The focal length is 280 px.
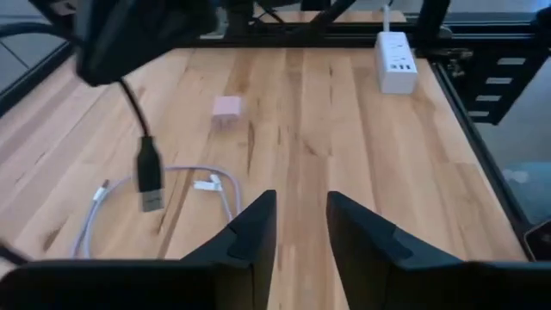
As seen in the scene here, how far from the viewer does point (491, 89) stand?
0.57m

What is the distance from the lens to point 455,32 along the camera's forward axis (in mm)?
529

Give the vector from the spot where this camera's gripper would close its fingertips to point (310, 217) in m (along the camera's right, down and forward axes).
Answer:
(0.026, 0.047, 0.200)

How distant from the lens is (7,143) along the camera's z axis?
1.343 ft

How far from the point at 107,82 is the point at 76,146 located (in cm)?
32.9

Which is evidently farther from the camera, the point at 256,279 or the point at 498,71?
the point at 498,71

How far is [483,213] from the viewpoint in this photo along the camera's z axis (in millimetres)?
299

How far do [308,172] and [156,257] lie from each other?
0.643ft

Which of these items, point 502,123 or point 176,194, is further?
point 502,123

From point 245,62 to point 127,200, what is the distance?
0.33 metres

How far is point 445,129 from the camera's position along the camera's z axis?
1.270ft

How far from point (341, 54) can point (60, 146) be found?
0.49 meters

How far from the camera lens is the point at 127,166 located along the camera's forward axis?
37.2 cm

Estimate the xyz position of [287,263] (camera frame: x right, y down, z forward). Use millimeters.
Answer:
(9, 106, 279)

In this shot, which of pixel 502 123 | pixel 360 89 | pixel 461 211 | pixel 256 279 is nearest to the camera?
pixel 256 279

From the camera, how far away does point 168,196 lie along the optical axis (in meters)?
0.34

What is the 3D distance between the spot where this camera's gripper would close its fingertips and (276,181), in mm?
237

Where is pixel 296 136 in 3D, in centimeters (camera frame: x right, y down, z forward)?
(2.6, -3.0, 39.6)

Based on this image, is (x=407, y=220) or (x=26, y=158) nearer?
(x=407, y=220)

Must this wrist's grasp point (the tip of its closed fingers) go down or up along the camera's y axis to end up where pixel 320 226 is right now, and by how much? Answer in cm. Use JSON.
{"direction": "down", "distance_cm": 5.6}

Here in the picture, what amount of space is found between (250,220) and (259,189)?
26.2cm

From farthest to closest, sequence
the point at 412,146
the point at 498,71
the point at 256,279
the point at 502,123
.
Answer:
the point at 502,123 > the point at 498,71 > the point at 412,146 > the point at 256,279

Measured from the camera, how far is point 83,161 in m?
0.38

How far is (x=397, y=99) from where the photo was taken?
0.43m

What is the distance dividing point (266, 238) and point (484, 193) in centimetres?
34.0

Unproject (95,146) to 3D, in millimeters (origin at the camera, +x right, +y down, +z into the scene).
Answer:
(-264, -16, 399)

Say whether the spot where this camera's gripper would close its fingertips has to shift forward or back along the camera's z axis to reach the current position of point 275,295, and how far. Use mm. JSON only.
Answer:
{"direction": "forward", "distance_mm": 150}
